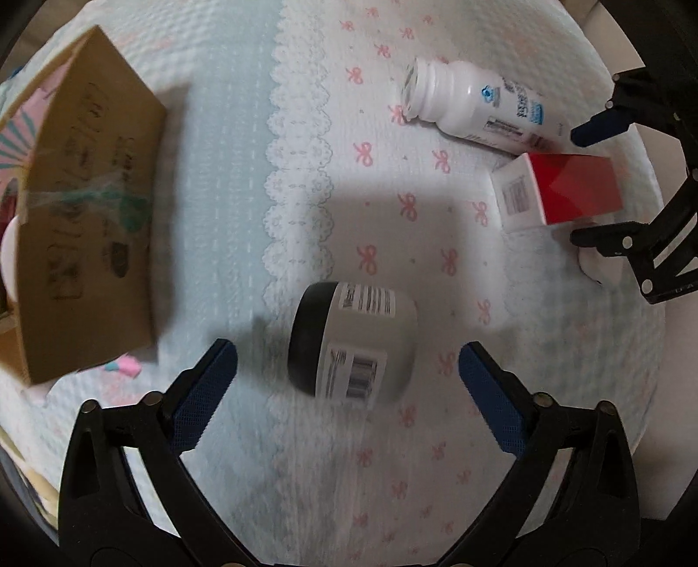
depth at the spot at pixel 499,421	7.0 centimeters.
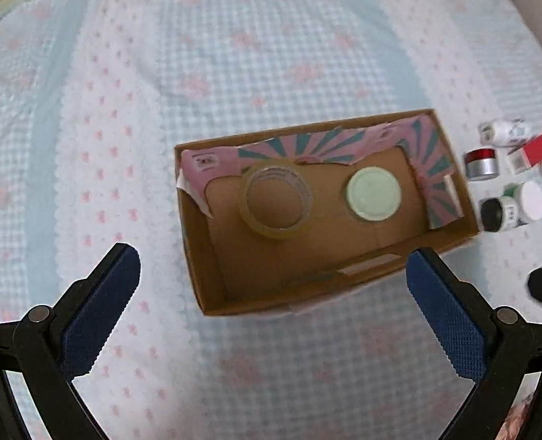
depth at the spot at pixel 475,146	43.9 centimeters.
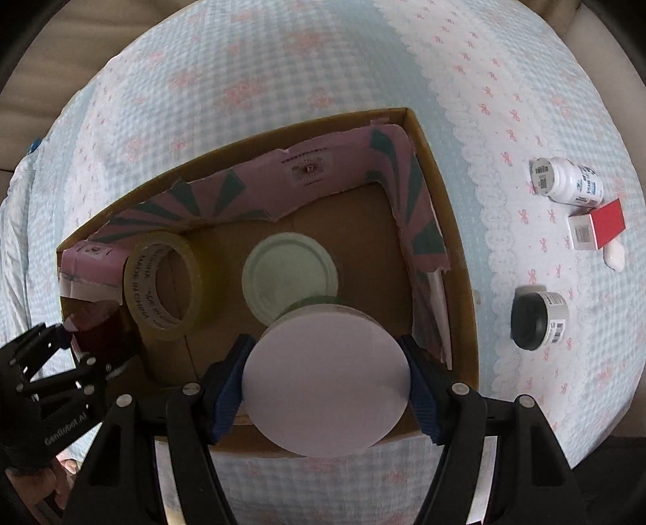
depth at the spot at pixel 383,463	19.5 centimeters.
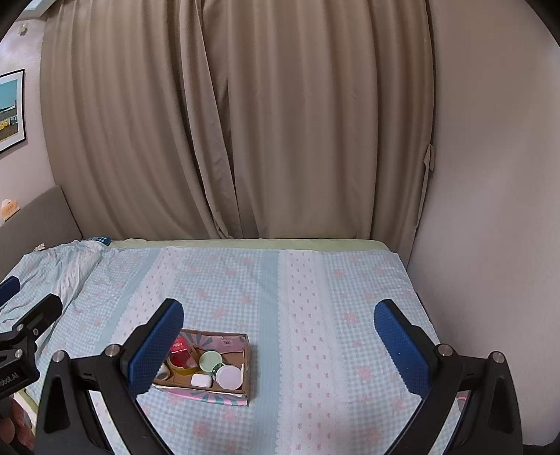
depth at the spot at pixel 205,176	92.4 centimeters.
